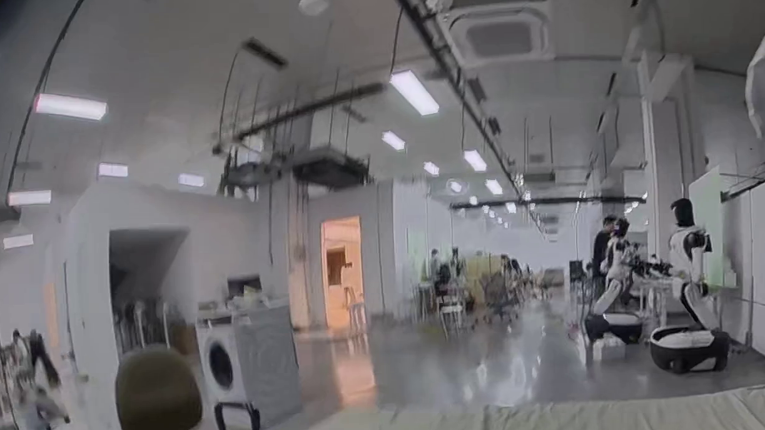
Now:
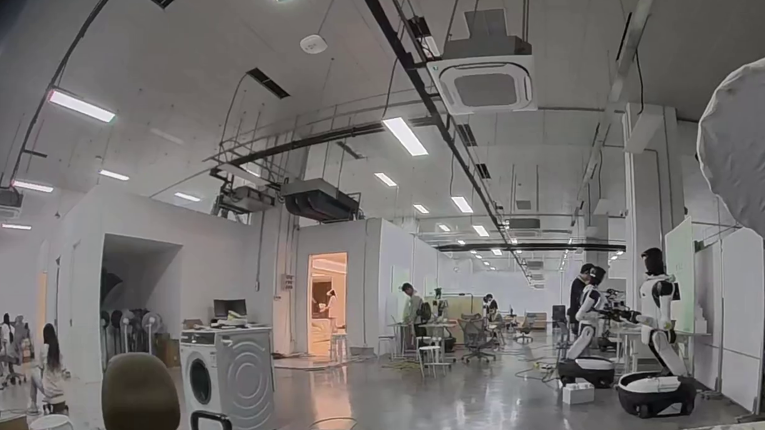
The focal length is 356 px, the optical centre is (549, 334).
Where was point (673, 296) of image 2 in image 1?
[706, 248]
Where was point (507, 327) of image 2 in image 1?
[525, 284]
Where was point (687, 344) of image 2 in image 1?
[716, 297]
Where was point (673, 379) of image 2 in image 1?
[707, 333]
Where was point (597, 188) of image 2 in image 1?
[613, 139]
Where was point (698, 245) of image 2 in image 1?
[724, 196]
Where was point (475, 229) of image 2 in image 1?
[488, 186]
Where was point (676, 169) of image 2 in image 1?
[695, 119]
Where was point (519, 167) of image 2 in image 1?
[531, 120]
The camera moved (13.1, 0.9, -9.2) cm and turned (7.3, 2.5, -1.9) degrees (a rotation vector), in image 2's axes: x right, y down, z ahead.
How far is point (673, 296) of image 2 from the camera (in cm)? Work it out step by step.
Same point in image 1: (706, 248)
Lens distortion: too large to triangulate
Estimated depth: about 312.3 cm
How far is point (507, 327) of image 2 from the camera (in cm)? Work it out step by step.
Same point in image 1: (525, 284)
Lens distortion: small
Corrected for the turn = (525, 284) rotated by (-7.3, -2.5, 1.9) degrees = (511, 329)
Parallax in x = 511 - 507 = 4 px, too small to triangulate
Estimated depth: about 731.0 cm
